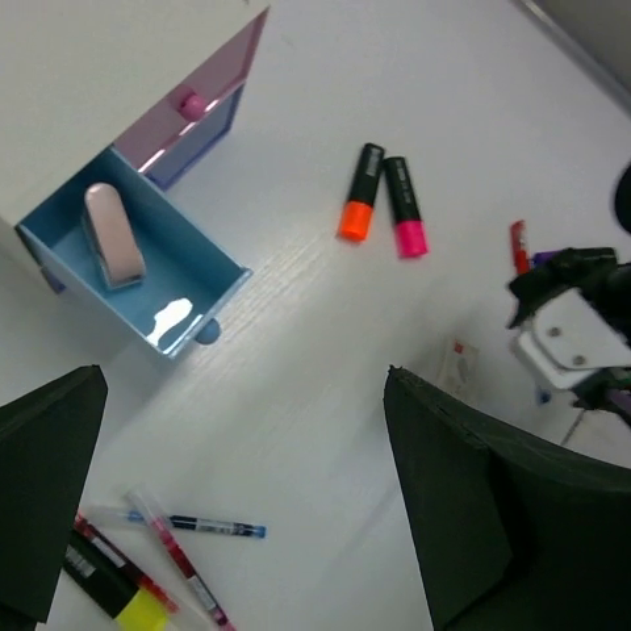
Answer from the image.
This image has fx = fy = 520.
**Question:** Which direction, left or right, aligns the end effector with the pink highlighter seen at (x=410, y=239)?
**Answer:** right

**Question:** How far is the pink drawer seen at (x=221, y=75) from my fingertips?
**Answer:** 305 millimetres

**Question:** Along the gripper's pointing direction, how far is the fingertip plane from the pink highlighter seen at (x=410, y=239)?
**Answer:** 298 millimetres

